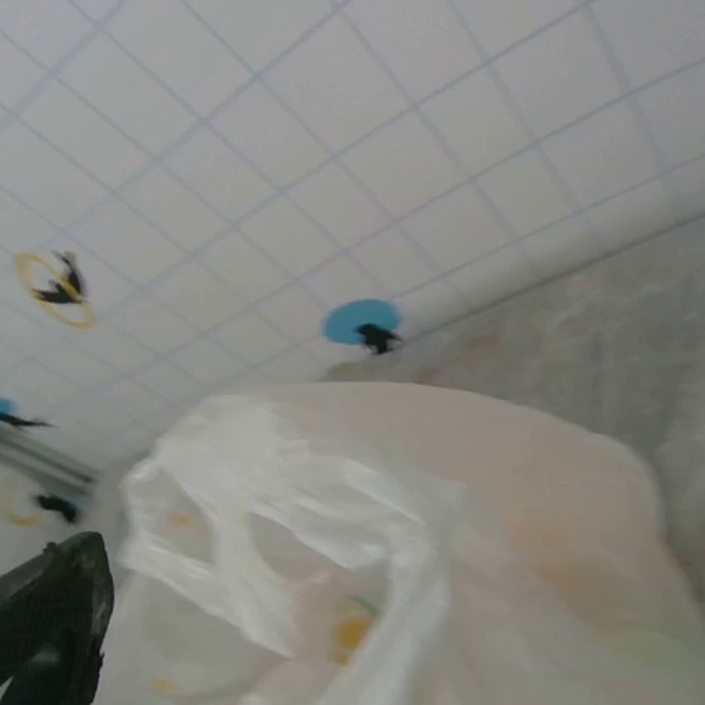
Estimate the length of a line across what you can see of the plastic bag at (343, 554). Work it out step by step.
Actual size ≈ 29.9 cm
Edge pixels: (121, 554), (669, 554)
Apparent size = 669 − 121 = 548 px
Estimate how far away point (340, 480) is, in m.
0.21
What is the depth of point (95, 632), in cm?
8.8
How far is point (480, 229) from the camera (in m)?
0.56
